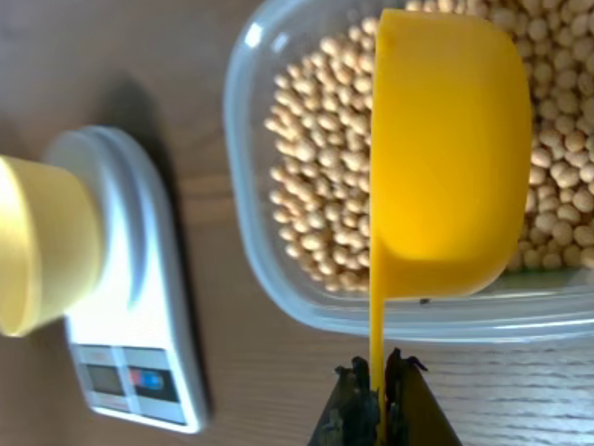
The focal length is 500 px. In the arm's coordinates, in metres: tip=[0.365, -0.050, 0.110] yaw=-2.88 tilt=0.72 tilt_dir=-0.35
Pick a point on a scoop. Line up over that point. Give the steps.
Scoop: pixel (451, 127)
Spot straight below the gripper: (473, 354)
Error right in the picture ~ 0.013 m (measured parallel to the ground, though from here the point appears left of the landing spot)
Error up in the picture ~ 0.055 m
Picture right, in the arm's axes = (cos(yaw), sin(yaw)) = (cos(-2.88), sin(-2.88)) = (-0.966, -0.259)
Picture up, in the arm's axes = (-sin(yaw), cos(yaw)) = (0.259, -0.966)
Move = error right * picture right + error up * picture up = 0.013 * (-0.966, -0.259) + 0.055 * (0.259, -0.966) = (0.002, -0.056) m
Goal = tip + move = (0.365, -0.050) + (0.002, -0.056) = (0.367, -0.106) m
Length of the move = sqrt(0.002**2 + (-0.056)**2) = 0.056 m
Lined up before the move (within 0.02 m)? 0.056 >= 0.02, so no
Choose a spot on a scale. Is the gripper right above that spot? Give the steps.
Scale: pixel (129, 326)
Spot straight below the gripper: (473, 354)
Error right in the picture ~ -0.285 m
Error up in the picture ~ -0.043 m (measured parallel to the ground, though from here the point appears above the landing spot)
Picture right, in the arm's axes = (cos(yaw), sin(yaw)) = (cos(-2.88), sin(-2.88)) = (-0.966, -0.259)
Picture up, in the arm's axes = (-sin(yaw), cos(yaw)) = (0.259, -0.966)
Move = error right * picture right + error up * picture up = -0.285 * (-0.966, -0.259) + (-0.043) * (0.259, -0.966) = (0.264, 0.115) m
Goal = tip + move = (0.365, -0.050) + (0.264, 0.115) = (0.629, 0.065) m
Length of the move = sqrt(0.264**2 + 0.115**2) = 0.288 m
Lined up (within 0.02 m)? 0.288 >= 0.02, so no
